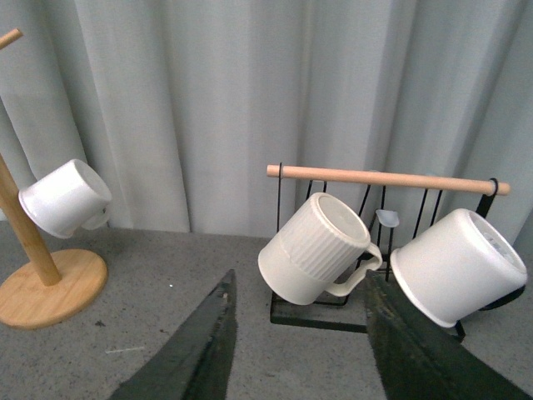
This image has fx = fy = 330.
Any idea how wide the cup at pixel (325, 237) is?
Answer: 11.2 cm
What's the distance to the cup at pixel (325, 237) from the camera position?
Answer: 30.3 cm
